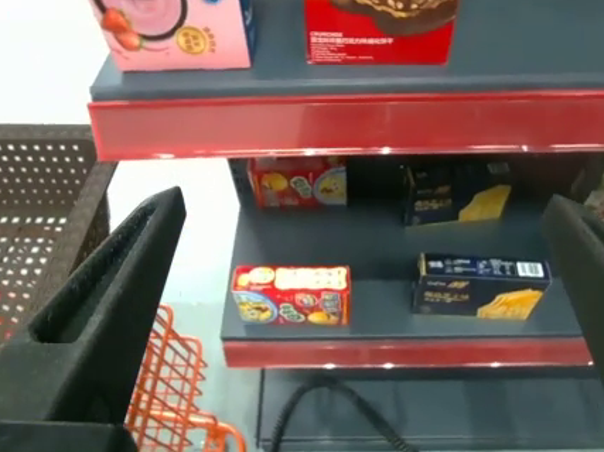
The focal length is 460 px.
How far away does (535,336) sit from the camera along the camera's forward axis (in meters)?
0.651

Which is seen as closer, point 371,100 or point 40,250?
point 371,100

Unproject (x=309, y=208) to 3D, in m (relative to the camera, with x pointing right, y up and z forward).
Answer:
(0.015, 0.032, 0.826)

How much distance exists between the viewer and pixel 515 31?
0.346m

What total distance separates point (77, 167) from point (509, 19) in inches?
14.91

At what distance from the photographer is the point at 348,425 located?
41.87 inches

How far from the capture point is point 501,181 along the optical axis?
2.342 feet

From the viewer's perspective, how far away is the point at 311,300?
26.50 inches

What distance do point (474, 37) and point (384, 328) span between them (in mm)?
449

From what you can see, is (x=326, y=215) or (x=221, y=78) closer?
(x=221, y=78)

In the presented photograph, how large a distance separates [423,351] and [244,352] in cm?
27.8

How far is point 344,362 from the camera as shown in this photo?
73.0cm

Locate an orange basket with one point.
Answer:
(180, 390)

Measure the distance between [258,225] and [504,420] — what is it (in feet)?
2.389

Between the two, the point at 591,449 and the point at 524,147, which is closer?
the point at 524,147

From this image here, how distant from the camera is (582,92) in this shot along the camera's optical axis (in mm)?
298

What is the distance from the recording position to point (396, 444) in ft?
3.317

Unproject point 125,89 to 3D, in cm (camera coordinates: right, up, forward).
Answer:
(-12.1, 9.4, 32.6)
